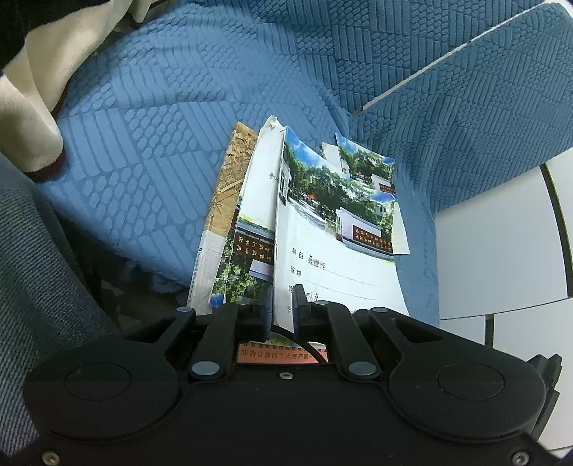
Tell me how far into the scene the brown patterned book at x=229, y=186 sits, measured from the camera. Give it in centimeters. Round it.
Around 26 cm.

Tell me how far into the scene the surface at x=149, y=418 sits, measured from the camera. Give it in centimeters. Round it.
Around 4 cm.

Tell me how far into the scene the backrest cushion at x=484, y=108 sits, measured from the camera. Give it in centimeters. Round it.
Around 33 cm.

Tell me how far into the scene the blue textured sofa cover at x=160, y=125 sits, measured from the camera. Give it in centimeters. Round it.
Around 23 cm.

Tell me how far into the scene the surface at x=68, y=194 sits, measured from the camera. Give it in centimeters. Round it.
Around 16 cm.

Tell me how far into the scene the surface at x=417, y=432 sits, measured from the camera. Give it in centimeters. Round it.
Around 4 cm.

